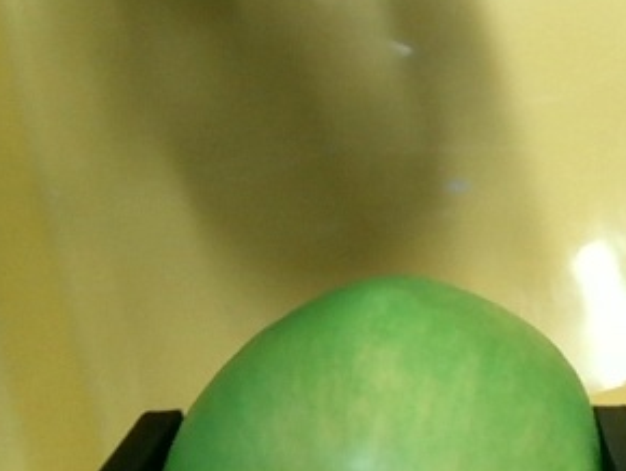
distance camera the spot at pixel x=37, y=355
Tell me briefly.
I'd estimate 10.7 inches.
Along the viewing direction, how far away is the spot at pixel x=327, y=72? Tell me briefly.
10.5 inches, roughly.
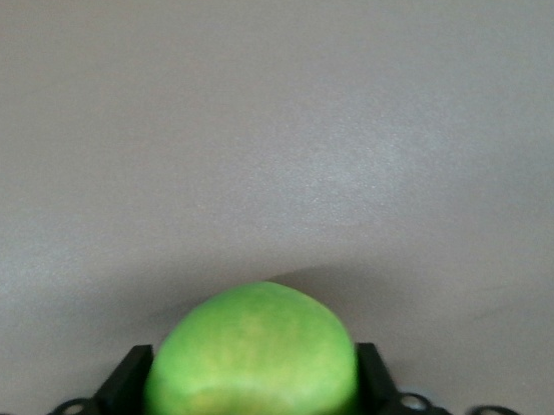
distance camera the spot at pixel x=305, y=112
Tell me briefly.
I'd estimate 7.0 inches.
Along the viewing direction, how far away is the spot at pixel x=59, y=370? Tell me briefly.
7.0 inches, roughly.
